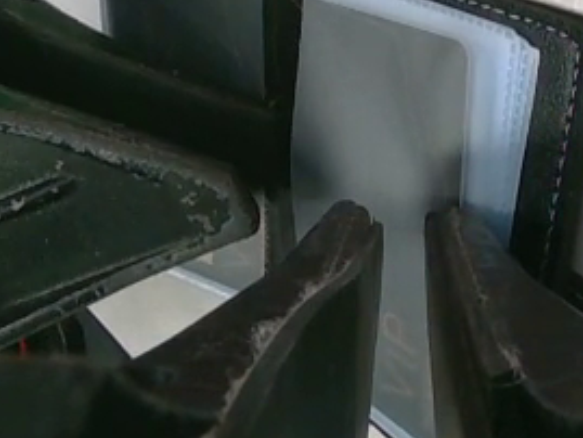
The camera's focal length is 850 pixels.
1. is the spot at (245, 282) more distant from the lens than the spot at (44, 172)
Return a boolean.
true
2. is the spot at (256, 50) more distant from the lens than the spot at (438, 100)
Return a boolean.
true
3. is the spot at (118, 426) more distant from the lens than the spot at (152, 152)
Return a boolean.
false
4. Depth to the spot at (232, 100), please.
About 18.3 cm from the camera.
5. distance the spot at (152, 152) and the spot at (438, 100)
Close to 5.7 cm.
